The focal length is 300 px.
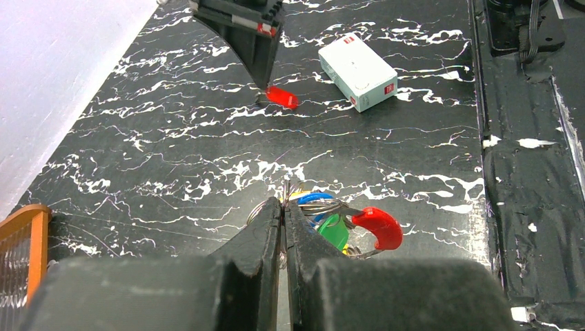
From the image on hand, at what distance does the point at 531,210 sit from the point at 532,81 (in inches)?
6.25

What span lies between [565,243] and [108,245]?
49.5cm

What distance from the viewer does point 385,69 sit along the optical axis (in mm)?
358

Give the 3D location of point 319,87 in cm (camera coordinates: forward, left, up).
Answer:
(42.5, -4.6, 11.5)

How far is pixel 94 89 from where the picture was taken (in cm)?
64.6

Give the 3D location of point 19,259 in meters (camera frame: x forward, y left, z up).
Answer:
(0.432, 0.392, -0.134)

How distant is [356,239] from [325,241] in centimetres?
22.3

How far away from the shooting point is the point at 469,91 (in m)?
0.344

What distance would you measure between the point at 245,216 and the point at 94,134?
0.391m

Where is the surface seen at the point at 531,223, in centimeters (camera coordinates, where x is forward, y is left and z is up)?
(25.6, -21.3, -4.8)

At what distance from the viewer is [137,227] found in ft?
1.298

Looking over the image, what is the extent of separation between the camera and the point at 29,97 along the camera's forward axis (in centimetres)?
54.5

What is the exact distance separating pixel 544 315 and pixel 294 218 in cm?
24.0

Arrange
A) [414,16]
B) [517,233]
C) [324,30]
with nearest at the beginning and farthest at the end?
[517,233] < [414,16] < [324,30]

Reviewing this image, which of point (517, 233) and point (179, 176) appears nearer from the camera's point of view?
point (517, 233)

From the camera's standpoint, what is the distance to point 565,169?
10.62 inches

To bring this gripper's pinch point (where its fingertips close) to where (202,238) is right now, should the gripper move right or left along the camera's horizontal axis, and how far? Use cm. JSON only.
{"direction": "left", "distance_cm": 9.8}

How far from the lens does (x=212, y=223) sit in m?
0.361

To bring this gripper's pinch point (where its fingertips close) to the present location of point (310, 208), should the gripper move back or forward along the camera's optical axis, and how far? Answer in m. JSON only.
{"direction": "forward", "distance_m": 0.020}

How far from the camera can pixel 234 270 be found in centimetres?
3.9

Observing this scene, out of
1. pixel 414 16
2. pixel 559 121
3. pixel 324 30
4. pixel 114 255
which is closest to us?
pixel 559 121

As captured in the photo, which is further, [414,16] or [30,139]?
[30,139]

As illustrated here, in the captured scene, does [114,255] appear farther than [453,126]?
Yes

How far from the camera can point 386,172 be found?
324mm

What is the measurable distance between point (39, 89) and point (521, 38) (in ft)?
2.548

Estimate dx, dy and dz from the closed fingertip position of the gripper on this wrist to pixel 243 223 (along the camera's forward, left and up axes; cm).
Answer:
(19.7, 4.8, -4.7)

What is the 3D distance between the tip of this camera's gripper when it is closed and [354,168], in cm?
20.5
